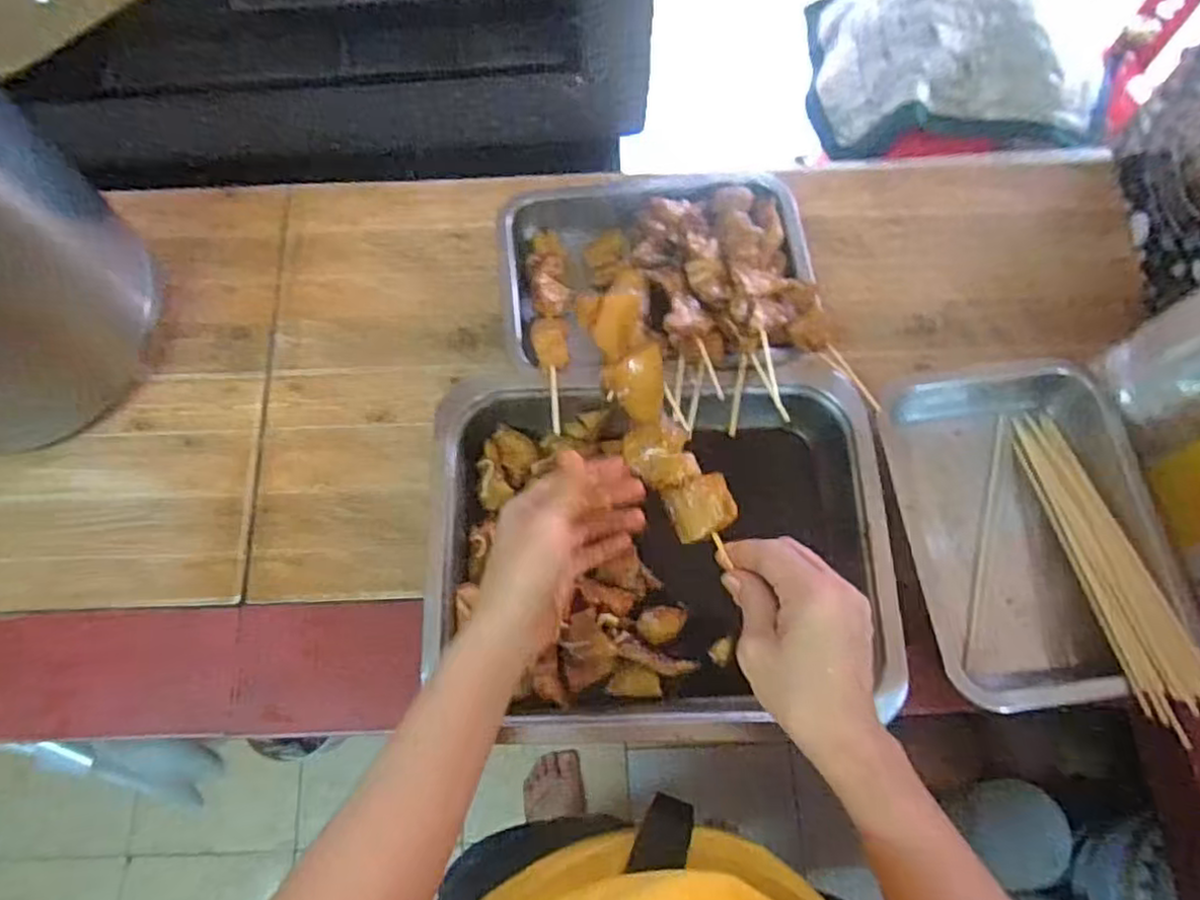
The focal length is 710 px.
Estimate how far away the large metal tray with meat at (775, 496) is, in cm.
53.8
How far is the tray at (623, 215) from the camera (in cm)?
59.9
